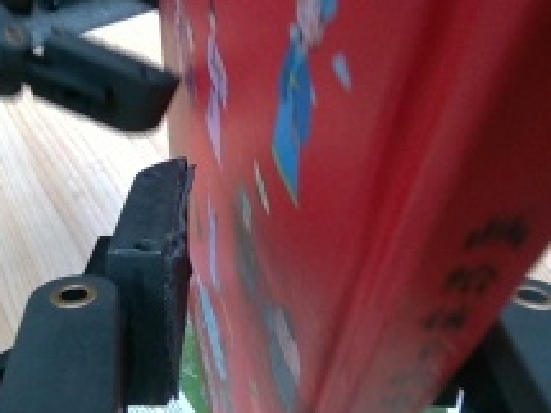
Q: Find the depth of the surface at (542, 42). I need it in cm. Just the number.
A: 3.3
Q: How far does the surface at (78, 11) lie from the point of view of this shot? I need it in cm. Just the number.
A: 147.6
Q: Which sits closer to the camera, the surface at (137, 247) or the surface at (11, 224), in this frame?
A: surface at (137, 247)
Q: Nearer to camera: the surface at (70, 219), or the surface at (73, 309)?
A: surface at (73, 309)
